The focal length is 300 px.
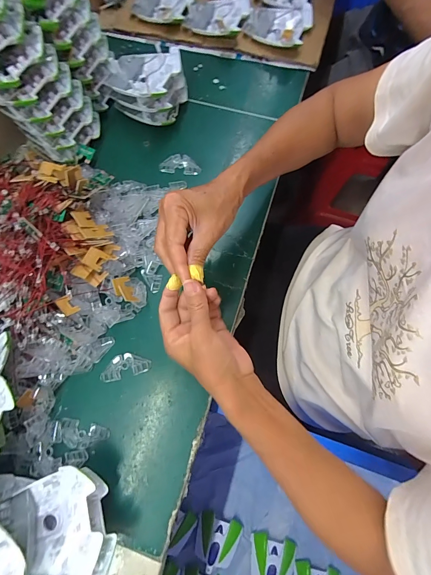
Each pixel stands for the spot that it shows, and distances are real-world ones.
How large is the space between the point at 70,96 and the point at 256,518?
2.866ft

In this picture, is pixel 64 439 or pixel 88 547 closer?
pixel 88 547

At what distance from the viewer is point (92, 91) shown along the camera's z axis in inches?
18.90

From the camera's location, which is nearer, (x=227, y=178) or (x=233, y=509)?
(x=227, y=178)

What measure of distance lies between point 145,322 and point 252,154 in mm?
255

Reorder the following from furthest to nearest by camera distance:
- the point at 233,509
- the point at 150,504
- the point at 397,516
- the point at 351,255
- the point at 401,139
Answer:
the point at 233,509, the point at 351,255, the point at 150,504, the point at 401,139, the point at 397,516

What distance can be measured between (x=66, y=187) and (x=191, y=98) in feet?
0.92

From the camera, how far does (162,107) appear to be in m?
0.47

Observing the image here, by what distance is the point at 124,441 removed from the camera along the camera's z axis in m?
0.37

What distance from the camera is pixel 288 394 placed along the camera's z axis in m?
0.50

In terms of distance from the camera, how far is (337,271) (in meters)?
0.44

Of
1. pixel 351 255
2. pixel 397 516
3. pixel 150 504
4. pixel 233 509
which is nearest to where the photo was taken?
pixel 397 516

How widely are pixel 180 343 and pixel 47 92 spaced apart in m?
0.40

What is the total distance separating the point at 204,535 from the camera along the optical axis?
2.119ft

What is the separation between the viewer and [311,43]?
0.54 meters

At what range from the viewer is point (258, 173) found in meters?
0.34

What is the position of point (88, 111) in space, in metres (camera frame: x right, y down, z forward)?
(-0.197, -0.274, 0.466)

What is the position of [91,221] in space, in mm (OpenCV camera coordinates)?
(-168, -89, 405)

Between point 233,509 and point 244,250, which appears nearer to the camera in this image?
point 244,250

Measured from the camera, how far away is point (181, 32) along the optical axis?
549 millimetres

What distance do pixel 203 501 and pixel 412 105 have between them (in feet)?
2.56

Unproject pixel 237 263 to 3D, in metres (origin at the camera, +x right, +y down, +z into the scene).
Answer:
(0.032, -0.036, 0.435)

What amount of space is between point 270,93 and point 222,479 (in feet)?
2.64
